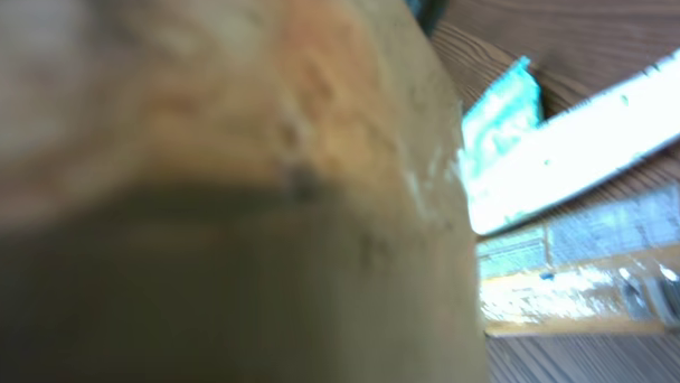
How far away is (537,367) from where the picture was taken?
0.935 ft

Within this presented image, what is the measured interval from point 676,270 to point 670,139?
0.263ft

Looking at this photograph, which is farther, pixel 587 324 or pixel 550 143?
pixel 550 143

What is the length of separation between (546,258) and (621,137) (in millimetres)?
96

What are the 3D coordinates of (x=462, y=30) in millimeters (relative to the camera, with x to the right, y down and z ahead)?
(159, -209, 470)

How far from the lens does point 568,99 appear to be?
316mm

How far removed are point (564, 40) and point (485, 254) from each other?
0.694 ft

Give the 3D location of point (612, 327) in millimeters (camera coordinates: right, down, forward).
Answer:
(187, 93, 247)

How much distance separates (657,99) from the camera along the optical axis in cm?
22.8

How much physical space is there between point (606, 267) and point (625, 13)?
20.8cm

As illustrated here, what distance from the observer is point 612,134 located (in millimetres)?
245

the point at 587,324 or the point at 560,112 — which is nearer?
the point at 587,324

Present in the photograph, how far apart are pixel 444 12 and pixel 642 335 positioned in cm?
45.0

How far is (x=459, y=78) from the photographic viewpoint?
0.45 m

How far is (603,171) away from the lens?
251 millimetres

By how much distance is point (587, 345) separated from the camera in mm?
258

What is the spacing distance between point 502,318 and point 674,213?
0.14 metres

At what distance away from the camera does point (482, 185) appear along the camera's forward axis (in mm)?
323

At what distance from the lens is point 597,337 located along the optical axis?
9.99 inches

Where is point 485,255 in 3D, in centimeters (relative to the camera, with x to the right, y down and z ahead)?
(12.6, 5.5, 31.3)

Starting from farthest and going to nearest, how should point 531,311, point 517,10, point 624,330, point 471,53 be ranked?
1. point 471,53
2. point 517,10
3. point 531,311
4. point 624,330

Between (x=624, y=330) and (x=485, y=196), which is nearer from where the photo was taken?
(x=624, y=330)

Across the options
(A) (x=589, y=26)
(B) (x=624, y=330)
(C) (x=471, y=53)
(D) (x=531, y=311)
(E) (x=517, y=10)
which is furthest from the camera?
(C) (x=471, y=53)
